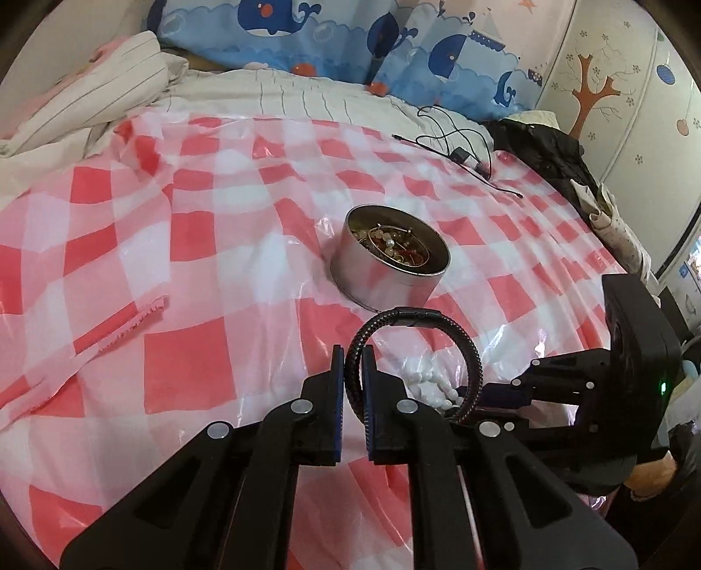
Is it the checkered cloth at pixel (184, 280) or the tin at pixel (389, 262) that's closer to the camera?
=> checkered cloth
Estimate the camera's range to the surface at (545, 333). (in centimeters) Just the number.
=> 24.7
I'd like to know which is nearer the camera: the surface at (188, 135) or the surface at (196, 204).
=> surface at (196, 204)
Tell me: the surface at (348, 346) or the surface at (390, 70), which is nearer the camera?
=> surface at (348, 346)
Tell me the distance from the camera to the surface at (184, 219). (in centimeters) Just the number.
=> 19.1
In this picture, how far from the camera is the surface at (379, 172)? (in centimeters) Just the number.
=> 38.4
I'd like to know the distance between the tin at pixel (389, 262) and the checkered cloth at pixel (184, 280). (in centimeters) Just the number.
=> 14.9
